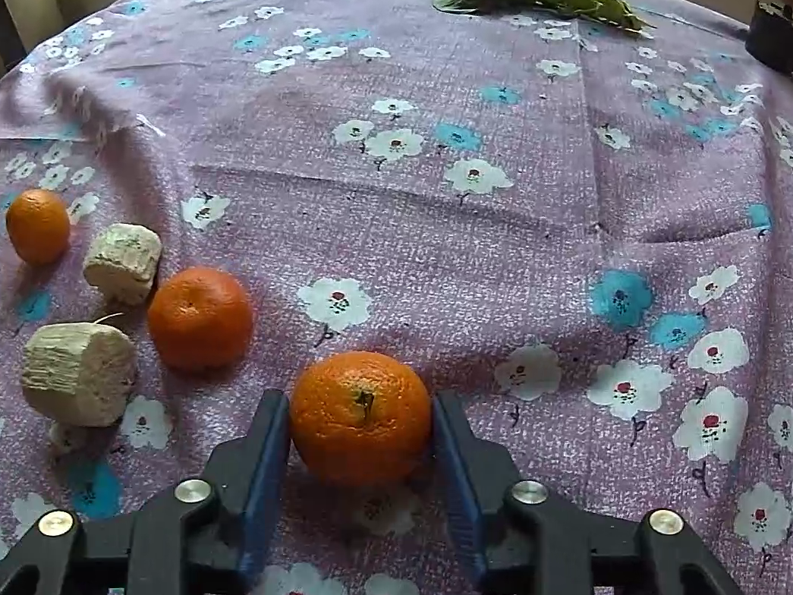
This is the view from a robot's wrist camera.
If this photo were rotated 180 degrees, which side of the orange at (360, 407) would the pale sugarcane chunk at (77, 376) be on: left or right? right
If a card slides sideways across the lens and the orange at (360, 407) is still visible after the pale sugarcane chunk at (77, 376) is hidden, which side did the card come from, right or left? left
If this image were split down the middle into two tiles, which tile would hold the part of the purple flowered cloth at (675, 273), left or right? right
